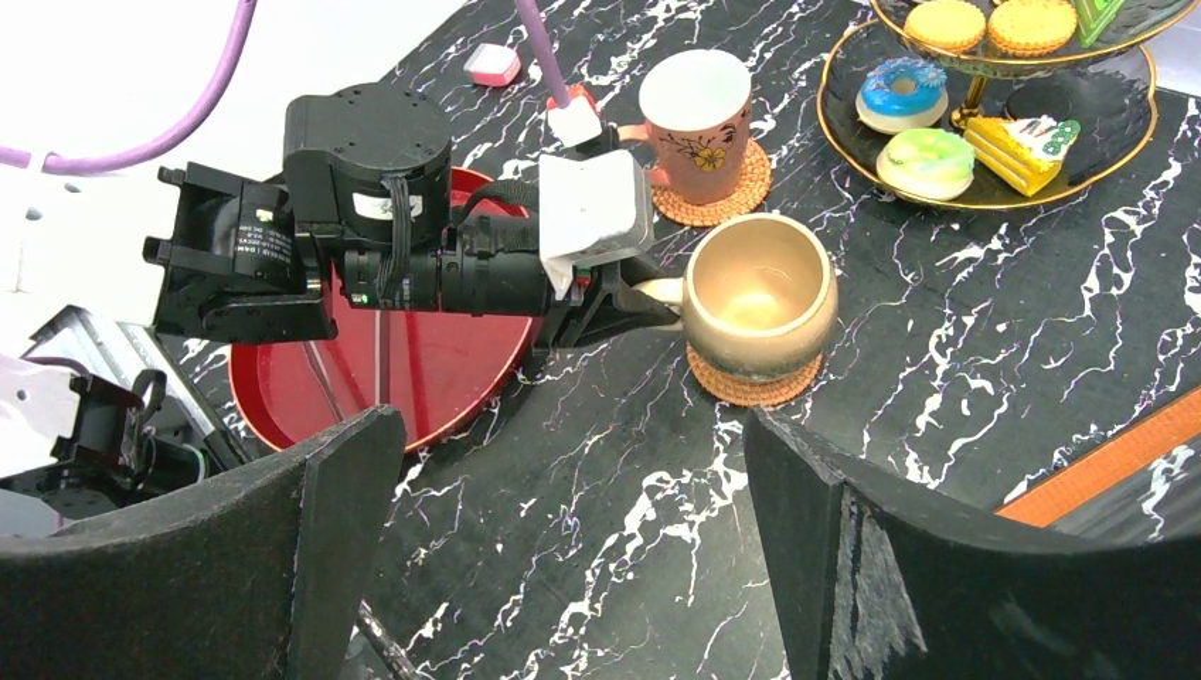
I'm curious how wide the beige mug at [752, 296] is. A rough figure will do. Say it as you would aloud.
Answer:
ninety-nine millimetres
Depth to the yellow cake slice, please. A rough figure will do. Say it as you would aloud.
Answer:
four hundred forty-seven millimetres
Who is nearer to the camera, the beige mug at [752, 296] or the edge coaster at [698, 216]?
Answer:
the beige mug
